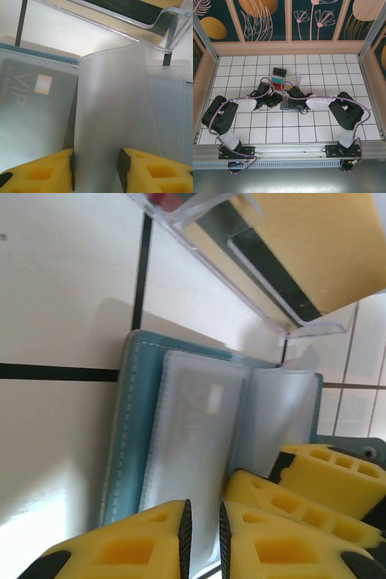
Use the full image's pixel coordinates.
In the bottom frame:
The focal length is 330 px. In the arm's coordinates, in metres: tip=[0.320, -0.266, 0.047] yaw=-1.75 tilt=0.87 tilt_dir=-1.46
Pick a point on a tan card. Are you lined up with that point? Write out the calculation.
Tan card: pixel (329, 243)
Spot straight below the gripper: (151, 488)
Offset right in the image ≈ 0.067 m
Offset up in the image ≈ 0.081 m
Image right, in the arm's axes = (cos(yaw), sin(yaw)) = (cos(-1.75), sin(-1.75)) = (-0.178, -0.984)
Image up, in the arm's axes = (-sin(yaw), cos(yaw)) = (0.984, -0.178)
Move = offset right · image right + offset up · image up = 0.067 · (-0.178, -0.984) + 0.081 · (0.984, -0.178) = (0.068, -0.080) m
Target = tip + move = (0.320, -0.266) + (0.068, -0.080) = (0.388, -0.346) m
Distance to move = √(0.068² + (-0.080)²) = 0.105 m
Lined up (within 0.02 m)? 0.105 ≥ 0.02, so no
